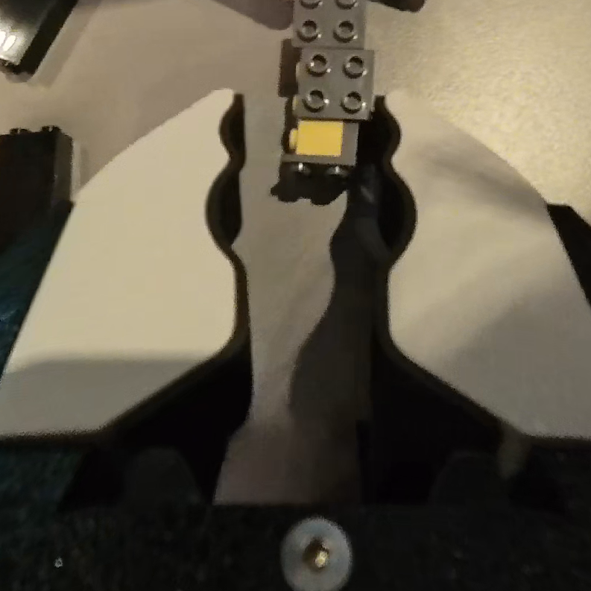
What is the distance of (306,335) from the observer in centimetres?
14.5

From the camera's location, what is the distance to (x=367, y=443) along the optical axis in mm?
144

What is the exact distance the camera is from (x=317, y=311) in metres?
0.14

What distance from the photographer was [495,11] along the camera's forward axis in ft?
0.46

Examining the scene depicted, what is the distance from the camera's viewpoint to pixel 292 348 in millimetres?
145

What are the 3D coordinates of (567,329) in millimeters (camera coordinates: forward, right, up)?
(77, 34, -3)

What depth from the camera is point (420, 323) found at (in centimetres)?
7.8

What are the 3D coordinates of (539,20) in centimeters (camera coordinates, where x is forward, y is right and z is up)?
(13.8, 6.3, 6.9)

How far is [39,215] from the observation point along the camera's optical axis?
0.467ft

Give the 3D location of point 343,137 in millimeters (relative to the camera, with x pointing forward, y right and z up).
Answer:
(124, 11, 34)

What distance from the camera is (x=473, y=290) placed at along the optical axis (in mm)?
82

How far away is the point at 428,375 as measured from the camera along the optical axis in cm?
7.3
